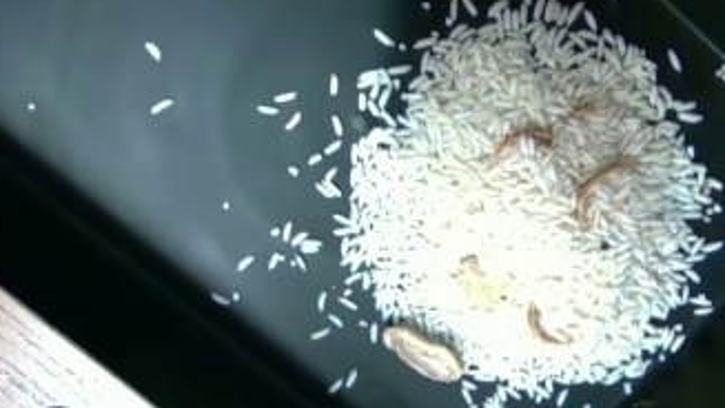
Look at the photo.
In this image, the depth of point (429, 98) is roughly twenty-one centimetres.
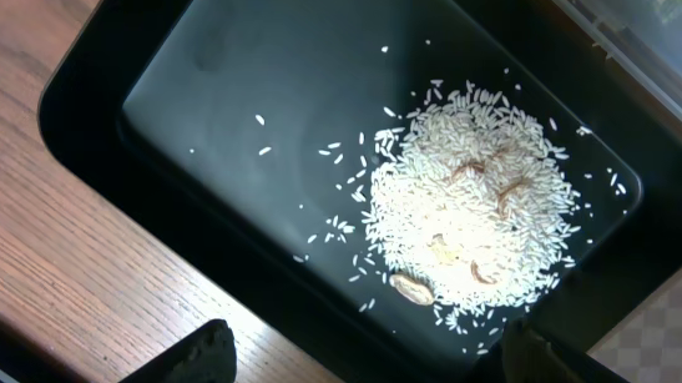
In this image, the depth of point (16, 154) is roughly twenty-four centimetres.
